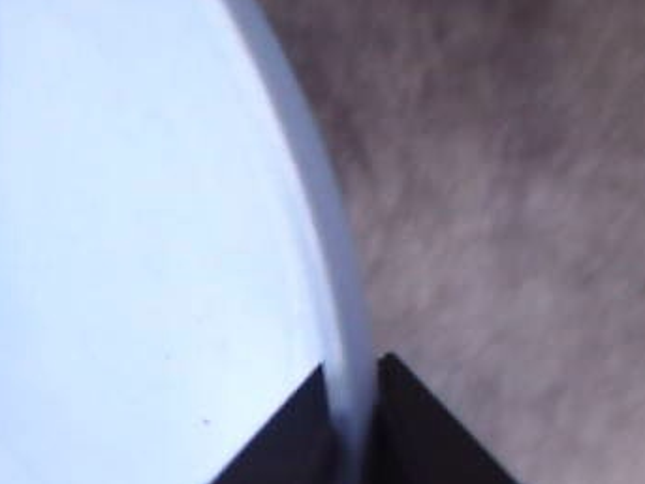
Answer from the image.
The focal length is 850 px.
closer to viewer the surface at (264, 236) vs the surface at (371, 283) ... the surface at (264, 236)
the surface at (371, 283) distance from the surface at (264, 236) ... 3.8 in
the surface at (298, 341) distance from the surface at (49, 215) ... 2.6 in
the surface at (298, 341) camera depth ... 5.2 in
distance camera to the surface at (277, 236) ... 5.1 in
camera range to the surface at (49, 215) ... 6.7 in
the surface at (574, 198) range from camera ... 7.6 in
